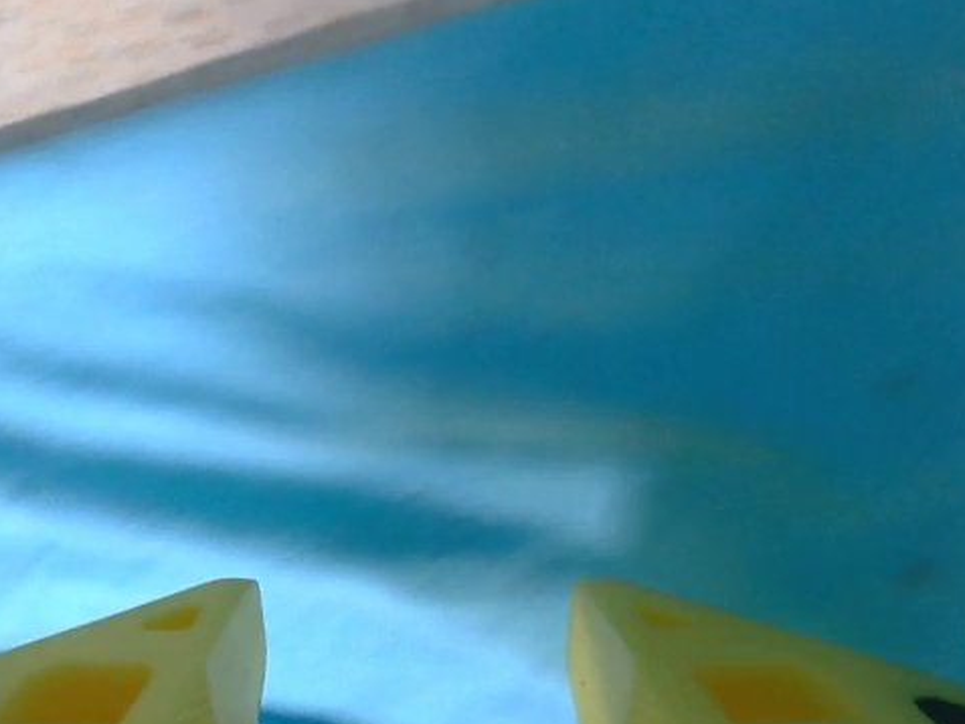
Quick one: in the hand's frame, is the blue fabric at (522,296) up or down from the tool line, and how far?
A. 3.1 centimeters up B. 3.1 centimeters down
A.

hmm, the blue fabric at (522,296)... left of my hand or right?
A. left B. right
B.

